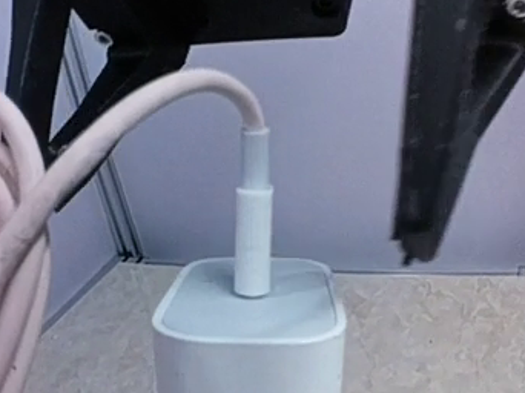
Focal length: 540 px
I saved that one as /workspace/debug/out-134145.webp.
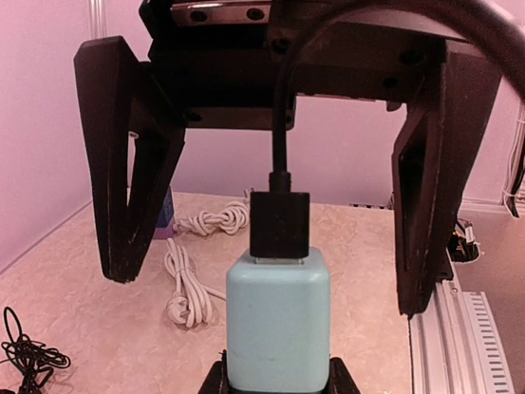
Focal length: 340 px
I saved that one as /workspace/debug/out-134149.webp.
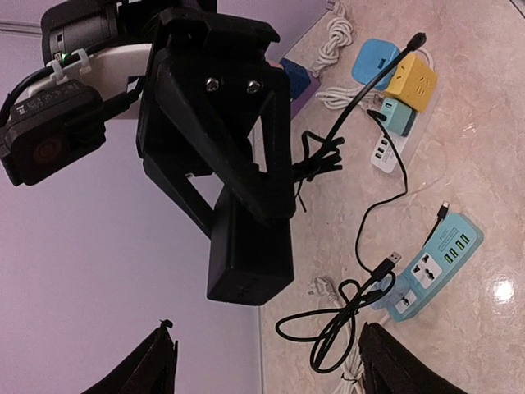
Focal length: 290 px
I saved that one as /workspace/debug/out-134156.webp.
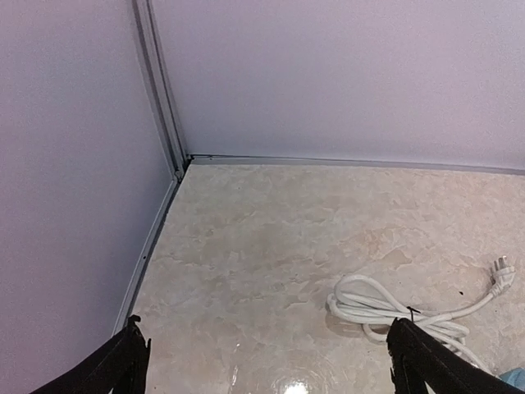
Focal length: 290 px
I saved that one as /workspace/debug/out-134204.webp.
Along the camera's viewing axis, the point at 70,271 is 26.5cm out.
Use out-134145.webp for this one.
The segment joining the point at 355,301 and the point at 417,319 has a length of 8.6cm.
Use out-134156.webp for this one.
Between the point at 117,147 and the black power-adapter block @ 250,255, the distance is 66.5cm.
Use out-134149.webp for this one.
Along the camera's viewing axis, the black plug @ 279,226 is 7.9cm out.
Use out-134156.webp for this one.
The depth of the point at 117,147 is 64.9cm.
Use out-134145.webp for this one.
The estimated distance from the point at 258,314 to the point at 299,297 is 0.8cm.
